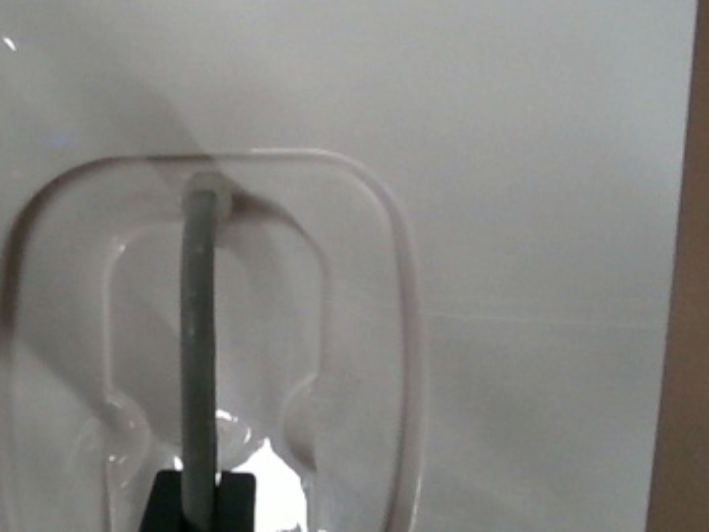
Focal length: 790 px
Estimate the camera's range to the spot at (452, 74). In cm, please. Reply in plain English. Answer: 19.4 cm.
How far away from the viewer does the spot at (9, 100) sit? In cm, please. Reply in plain English. Answer: The depth is 16.9 cm.
How do the spot at (462, 143) and the spot at (7, 88) compare, which is closer to the camera? Reply in plain English. Answer: Looks like the spot at (7, 88).
